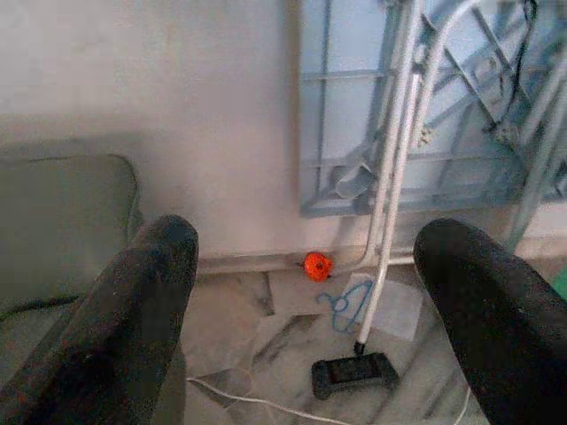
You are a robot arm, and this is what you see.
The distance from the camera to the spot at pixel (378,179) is 84.3cm.
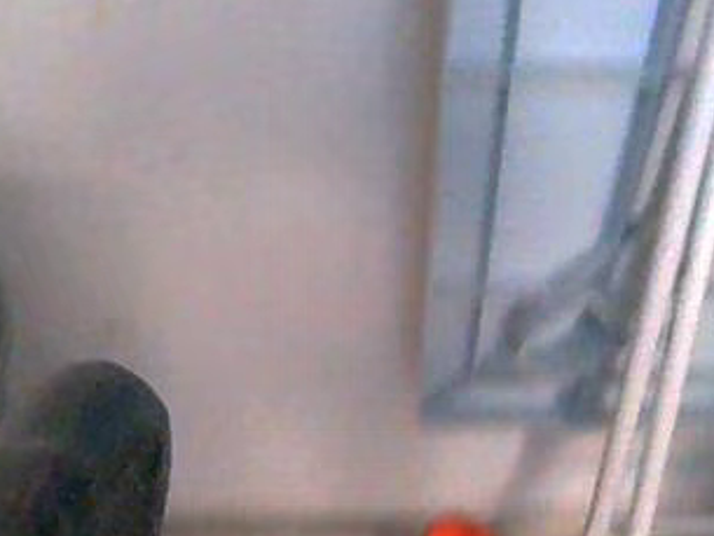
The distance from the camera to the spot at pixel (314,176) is 95.4cm.
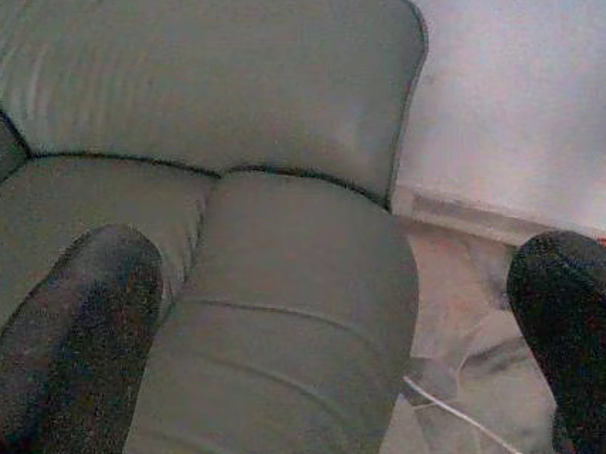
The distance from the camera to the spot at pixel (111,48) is 72.5cm.
